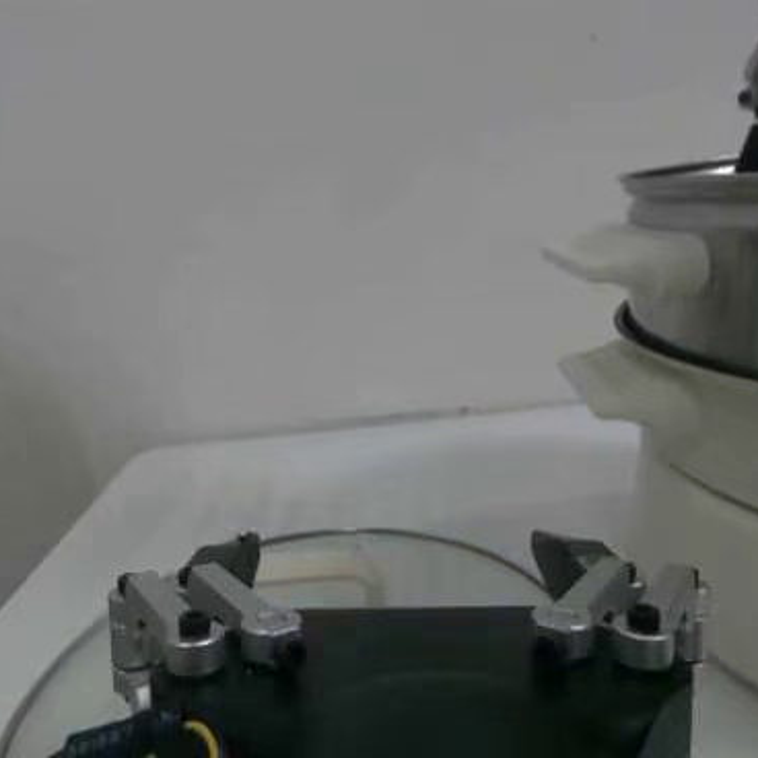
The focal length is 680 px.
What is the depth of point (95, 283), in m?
0.671
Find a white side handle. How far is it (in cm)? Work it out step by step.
Location: (629, 388)
Endpoints: (615, 419), (650, 361)
Span in pixels = √((650 - 615)² + (419 - 361)²) = 68 px
Physical span ≈ 3.0 cm
Distance from the camera = focal length · physical span / span in pixels = 680 · 3.0 / 68 = 30.0 cm
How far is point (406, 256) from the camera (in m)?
0.641
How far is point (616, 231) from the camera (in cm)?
30.4
